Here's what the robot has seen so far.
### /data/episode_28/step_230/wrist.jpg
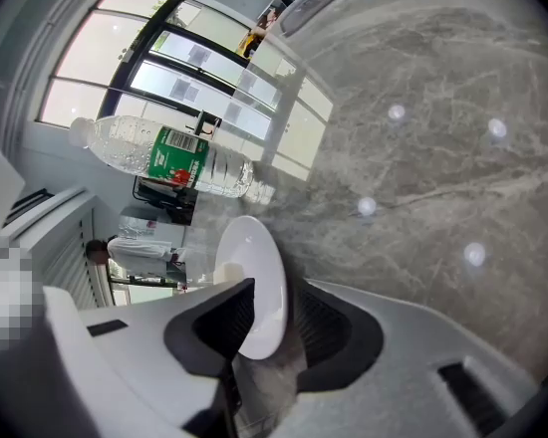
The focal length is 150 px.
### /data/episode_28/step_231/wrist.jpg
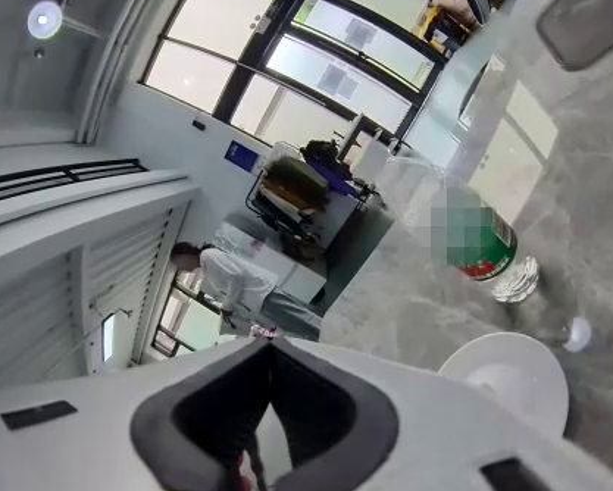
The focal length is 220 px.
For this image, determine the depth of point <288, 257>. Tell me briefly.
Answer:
Roughly 2996mm from the viewpoint.
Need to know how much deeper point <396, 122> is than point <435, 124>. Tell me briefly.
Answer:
Point <396, 122> is 743mm farther back.
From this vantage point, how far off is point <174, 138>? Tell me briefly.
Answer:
Around 2935mm.
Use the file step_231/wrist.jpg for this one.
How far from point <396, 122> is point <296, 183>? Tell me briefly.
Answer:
About 1858mm, straight-line.
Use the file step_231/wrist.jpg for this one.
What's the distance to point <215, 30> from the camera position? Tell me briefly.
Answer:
It's roughly 2513mm from the lens.
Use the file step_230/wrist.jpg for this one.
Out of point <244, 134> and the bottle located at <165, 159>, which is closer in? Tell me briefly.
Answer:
Should be the bottle located at <165, 159>.
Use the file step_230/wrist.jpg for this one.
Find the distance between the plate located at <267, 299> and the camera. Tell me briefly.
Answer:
I'd estimate 138mm.
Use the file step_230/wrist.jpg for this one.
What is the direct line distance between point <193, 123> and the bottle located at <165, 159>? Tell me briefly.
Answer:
3441mm
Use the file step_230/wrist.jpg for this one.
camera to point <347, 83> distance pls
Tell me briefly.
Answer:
Approximately 95mm.
